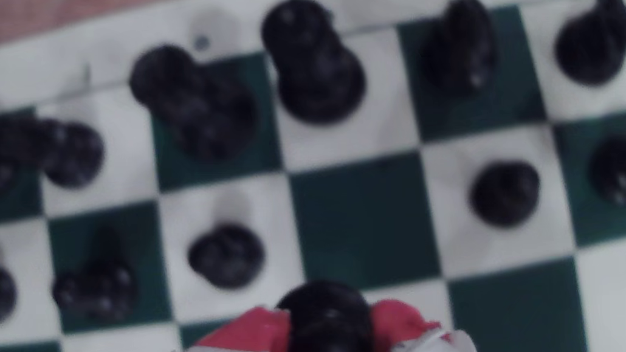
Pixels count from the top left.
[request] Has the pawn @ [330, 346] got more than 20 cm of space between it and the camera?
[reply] No.
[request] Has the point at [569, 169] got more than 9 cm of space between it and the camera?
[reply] Yes.
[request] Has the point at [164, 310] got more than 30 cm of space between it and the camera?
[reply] No.
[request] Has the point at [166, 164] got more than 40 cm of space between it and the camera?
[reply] No.
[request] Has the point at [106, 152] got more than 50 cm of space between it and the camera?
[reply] No.
